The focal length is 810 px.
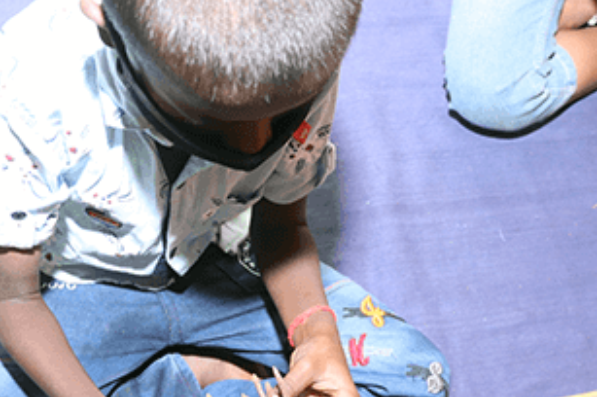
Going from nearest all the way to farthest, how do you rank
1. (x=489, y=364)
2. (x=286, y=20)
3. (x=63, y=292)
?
(x=286, y=20), (x=63, y=292), (x=489, y=364)

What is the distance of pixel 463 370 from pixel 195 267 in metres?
0.51

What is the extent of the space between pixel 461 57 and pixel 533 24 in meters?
0.14

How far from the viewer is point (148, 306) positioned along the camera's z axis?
111 cm

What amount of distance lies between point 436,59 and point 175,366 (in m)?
0.83

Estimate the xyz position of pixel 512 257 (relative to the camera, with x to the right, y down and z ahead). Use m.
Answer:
(0.37, 0.11, 1.49)

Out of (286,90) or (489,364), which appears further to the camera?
(489,364)

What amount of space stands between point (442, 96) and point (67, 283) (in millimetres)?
840

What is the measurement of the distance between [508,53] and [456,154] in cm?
20

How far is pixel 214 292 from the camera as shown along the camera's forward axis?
115 cm

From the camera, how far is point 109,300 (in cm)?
109

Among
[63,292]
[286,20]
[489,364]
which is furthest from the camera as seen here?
[489,364]

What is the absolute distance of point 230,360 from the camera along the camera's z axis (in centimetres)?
126

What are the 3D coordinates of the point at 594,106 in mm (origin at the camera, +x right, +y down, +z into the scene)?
(562, -177, 1656)

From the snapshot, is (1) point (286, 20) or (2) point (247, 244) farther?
(2) point (247, 244)

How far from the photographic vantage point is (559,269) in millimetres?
1497

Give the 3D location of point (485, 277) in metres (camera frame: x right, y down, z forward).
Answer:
(0.32, 0.14, 1.46)

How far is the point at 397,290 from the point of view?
1419 millimetres

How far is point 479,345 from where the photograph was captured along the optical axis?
141 centimetres

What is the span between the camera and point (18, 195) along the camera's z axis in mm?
821

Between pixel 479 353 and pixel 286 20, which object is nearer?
pixel 286 20

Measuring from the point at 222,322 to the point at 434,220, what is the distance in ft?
1.64

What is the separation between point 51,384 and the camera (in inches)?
36.0
